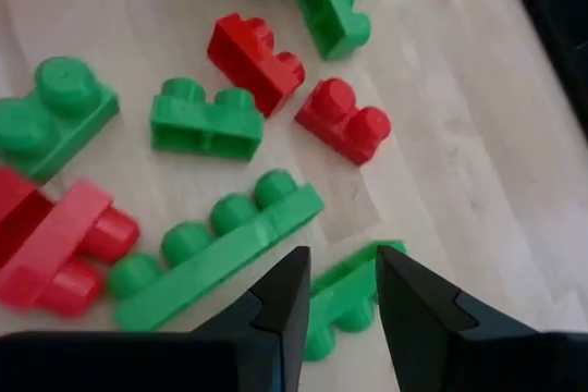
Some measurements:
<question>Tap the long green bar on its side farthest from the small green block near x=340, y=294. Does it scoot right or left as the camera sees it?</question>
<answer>right</answer>
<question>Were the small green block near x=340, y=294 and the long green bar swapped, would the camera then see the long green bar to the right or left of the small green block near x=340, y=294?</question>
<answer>right</answer>
